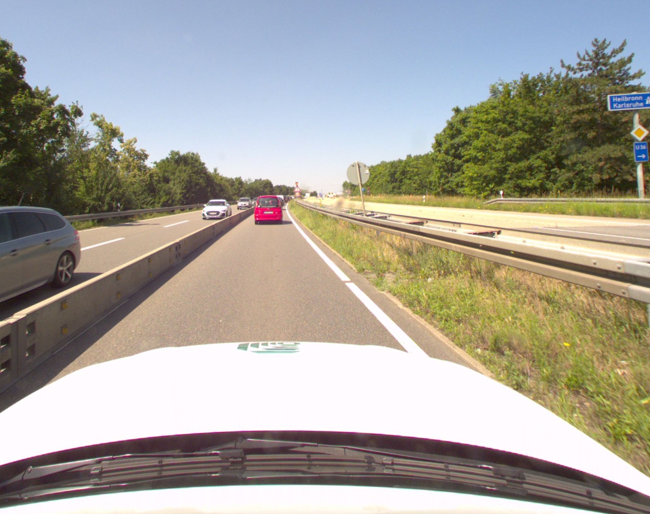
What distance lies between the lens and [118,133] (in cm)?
3137

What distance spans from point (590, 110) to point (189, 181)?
45.8 metres

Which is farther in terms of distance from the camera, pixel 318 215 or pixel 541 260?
pixel 318 215

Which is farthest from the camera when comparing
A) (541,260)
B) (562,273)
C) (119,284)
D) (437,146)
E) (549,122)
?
(437,146)

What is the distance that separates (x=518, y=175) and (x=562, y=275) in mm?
33198

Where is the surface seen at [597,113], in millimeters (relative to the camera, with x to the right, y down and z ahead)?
(19087, -10228, 29764)

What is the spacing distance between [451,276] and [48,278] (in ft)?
20.7

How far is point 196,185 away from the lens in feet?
180

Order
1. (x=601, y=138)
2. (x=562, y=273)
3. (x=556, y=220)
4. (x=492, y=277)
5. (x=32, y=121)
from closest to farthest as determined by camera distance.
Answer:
(x=562, y=273)
(x=492, y=277)
(x=556, y=220)
(x=32, y=121)
(x=601, y=138)

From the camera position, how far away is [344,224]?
1480 centimetres

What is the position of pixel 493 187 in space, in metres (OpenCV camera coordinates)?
(15.36, -6.54, 38.50)

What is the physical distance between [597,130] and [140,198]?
135ft

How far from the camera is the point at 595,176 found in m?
29.5

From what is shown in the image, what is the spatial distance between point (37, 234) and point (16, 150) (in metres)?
18.2

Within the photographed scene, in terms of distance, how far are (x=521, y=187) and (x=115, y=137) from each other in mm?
36743

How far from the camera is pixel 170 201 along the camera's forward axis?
1713 inches

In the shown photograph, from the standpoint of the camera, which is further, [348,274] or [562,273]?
[348,274]

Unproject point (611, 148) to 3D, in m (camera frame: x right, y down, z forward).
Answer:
(19.73, -7.71, 29.82)

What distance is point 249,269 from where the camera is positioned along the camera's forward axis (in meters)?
8.24

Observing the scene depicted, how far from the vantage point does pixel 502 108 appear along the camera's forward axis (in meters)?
34.1

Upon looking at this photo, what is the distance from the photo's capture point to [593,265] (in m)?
3.77

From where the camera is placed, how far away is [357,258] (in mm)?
9495

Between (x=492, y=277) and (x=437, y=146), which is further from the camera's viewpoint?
(x=437, y=146)
